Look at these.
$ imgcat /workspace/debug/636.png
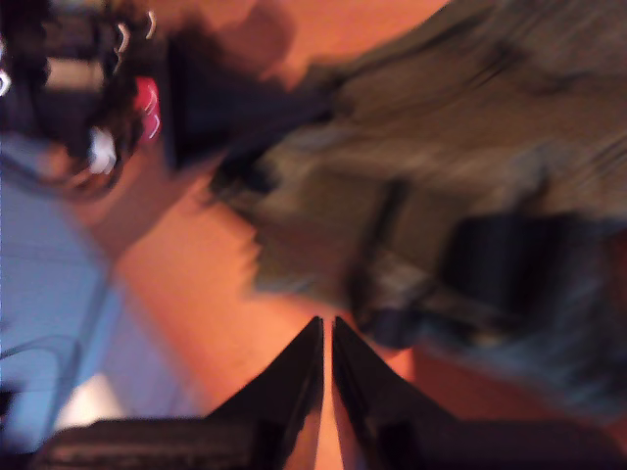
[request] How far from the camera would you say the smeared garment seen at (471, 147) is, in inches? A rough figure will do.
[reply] 8
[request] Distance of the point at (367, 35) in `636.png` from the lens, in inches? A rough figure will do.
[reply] 10
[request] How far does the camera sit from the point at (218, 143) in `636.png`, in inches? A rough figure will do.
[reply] 9
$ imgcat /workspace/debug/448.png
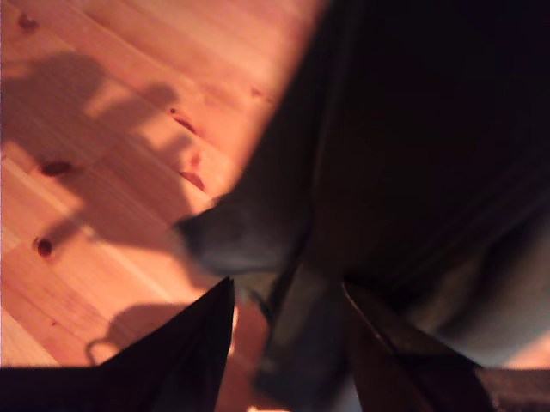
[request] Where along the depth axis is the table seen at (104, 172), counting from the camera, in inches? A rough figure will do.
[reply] 16
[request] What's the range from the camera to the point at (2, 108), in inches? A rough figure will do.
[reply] 17
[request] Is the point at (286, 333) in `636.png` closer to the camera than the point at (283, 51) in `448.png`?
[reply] yes
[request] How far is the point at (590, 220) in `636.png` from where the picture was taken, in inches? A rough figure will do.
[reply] 6
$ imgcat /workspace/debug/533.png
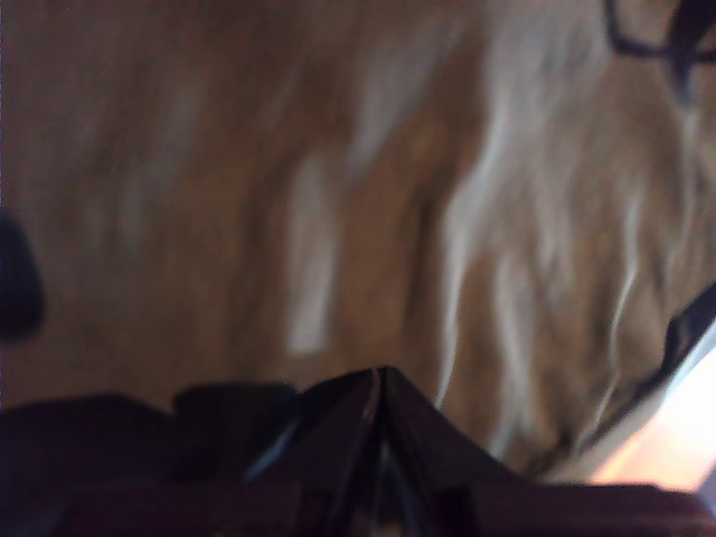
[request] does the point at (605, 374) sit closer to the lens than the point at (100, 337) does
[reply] no
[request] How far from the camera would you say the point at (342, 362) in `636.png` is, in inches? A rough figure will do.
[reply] 4
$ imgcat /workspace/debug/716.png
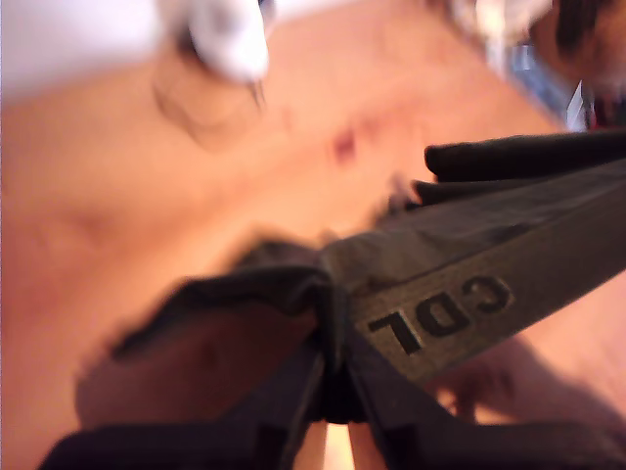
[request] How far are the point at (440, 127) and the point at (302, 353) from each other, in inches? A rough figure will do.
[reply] 21
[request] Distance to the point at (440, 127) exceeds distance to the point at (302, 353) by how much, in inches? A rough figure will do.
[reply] 18
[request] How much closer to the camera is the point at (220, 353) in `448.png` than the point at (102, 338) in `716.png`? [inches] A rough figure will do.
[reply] 10
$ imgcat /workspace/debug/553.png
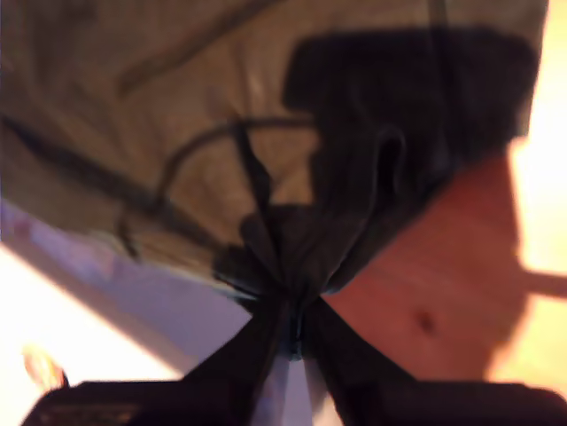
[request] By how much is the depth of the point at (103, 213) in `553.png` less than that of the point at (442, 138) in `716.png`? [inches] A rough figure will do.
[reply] 13
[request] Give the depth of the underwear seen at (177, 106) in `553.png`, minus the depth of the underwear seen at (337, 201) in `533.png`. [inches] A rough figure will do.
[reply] 3
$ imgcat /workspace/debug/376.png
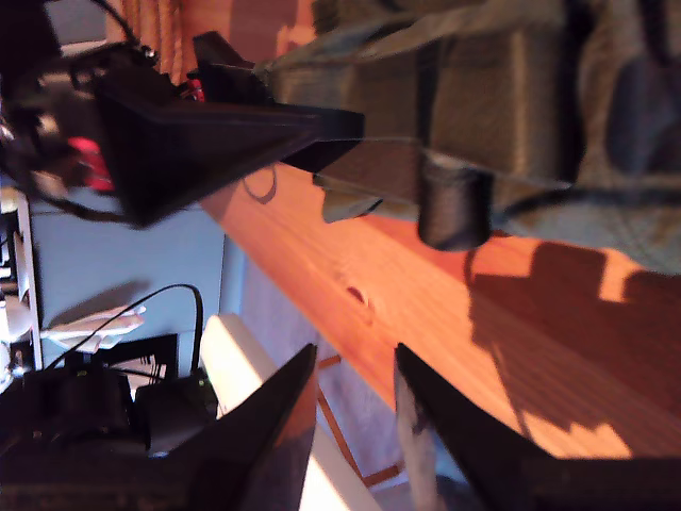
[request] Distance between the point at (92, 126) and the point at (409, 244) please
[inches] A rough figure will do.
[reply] 6
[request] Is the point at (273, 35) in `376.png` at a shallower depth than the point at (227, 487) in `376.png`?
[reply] no
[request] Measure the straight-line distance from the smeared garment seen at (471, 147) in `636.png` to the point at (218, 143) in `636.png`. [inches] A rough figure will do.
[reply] 5
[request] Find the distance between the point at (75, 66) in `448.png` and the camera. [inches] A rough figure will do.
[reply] 18
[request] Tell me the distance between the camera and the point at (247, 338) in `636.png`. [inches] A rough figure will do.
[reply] 11
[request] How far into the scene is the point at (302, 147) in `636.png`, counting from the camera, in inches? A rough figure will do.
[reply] 11
